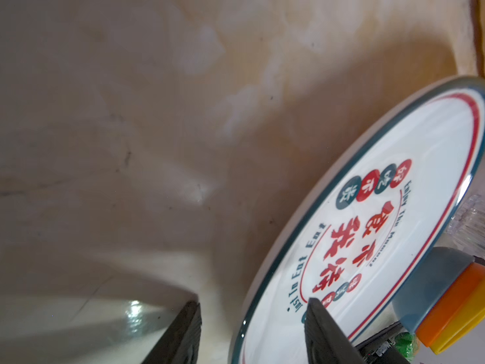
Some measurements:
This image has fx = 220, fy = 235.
Operator: How far in front of the tool tip does the top plate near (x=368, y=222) sit along the gripper's pointing direction, ignoring sideways offset in centimeters? A rough figure will do. Spell it out.
Robot: Five centimetres.
Operator: What left/right and up/down correction puts the top plate dead ahead of the jaws in centimeters? A rough figure will do. Spell it out.
Robot: Right eight centimetres; up one centimetre.
